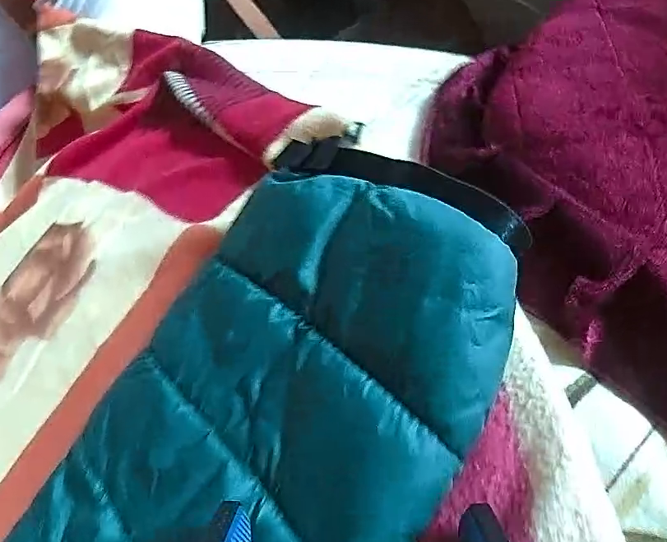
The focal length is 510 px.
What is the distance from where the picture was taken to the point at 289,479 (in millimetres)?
132

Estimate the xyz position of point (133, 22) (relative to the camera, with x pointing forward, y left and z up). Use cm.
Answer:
(45.2, 20.0, 26.7)

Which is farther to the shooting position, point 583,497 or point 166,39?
point 166,39

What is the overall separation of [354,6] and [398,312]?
2.772 ft

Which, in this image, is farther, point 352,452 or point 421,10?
point 421,10

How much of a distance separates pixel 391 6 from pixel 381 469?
0.897m

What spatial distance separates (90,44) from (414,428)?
543 millimetres

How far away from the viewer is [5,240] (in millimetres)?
428

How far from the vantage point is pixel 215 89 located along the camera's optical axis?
35.8 centimetres

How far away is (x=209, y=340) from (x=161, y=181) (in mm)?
196

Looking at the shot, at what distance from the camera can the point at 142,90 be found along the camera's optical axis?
0.433 metres

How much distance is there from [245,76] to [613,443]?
0.349 meters

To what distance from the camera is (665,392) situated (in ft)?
0.400

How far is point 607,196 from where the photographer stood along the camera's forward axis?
0.162 meters

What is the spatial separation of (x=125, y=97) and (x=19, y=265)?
0.606ft

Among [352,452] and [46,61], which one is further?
[46,61]

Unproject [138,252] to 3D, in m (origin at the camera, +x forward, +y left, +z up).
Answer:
(0.293, 0.117, 0.015)

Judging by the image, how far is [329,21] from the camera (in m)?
0.806

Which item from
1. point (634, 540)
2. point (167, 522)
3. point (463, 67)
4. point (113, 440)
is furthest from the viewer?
point (463, 67)

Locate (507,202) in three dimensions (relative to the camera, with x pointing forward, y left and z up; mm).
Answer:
(191, -67, 29)

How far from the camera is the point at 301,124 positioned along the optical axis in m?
0.268

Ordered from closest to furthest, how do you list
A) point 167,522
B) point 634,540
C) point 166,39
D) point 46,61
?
point 634,540 < point 167,522 < point 166,39 < point 46,61

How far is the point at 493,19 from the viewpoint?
2.768 ft
